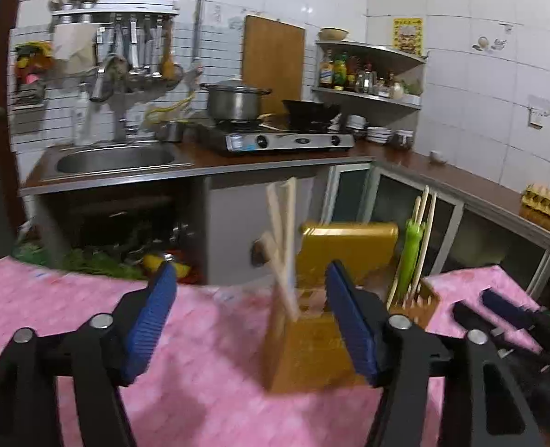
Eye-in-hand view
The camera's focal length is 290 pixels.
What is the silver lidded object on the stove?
It is a metal cooking pot.

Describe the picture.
Two dark gripper arms reach over a pink-covered table holding a yellow-brown utensil holder, with a kitchen counter, sink and stove behind it.

Which is closer to where the photo was taken from, the spot at pixel <369, 347> or the chopstick at pixel <280, 242>?
spot at pixel <369, 347>

ok so the spot at pixel <160, 260> and the spot at pixel <306, 369>, which one is further away from the camera in this shot
spot at pixel <160, 260>

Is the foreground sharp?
No, the foreground looks blurry.

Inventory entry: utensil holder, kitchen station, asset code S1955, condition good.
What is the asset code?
The asset code is S1955.

